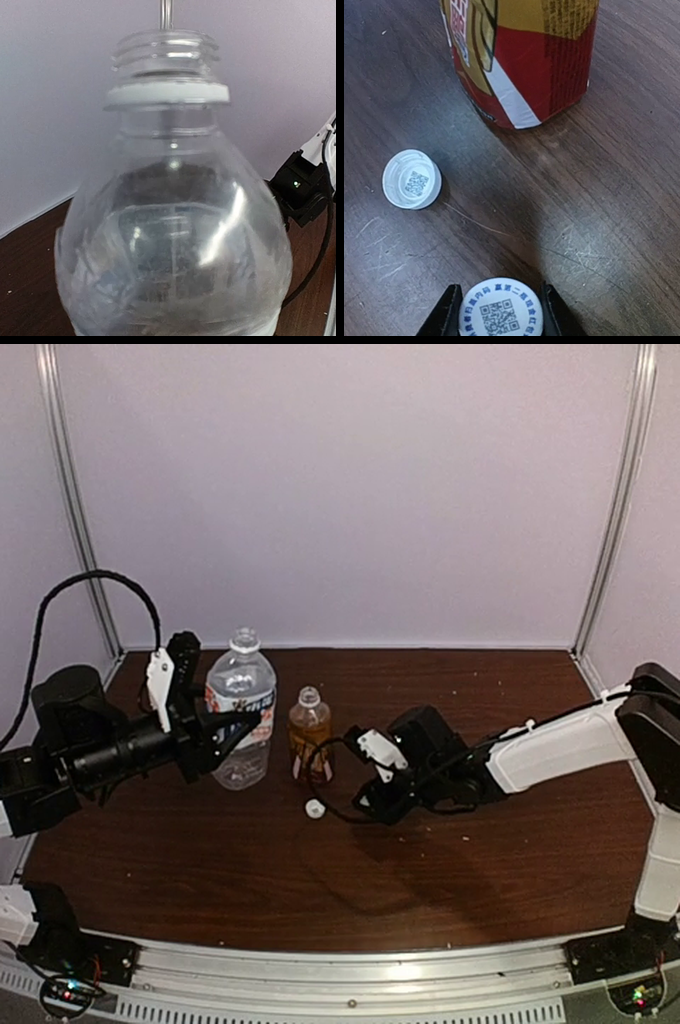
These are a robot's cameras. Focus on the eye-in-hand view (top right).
[request] How should the TCP move vertically in its camera image, up or down, to point straight at the loose cap at (412, 179)?
[reply] up
[request] What left/right and up/down correction puts the shiny printed label at (547, 63) dead ahead of the jaws in cm? A rough figure will do.
[reply] right by 2, then up by 8
[request] What is the Euclidean distance from the gripper fingertips to the gripped cap at (500, 319) in cm? A rough figure will do. Leave out the unit.
[reply] 2
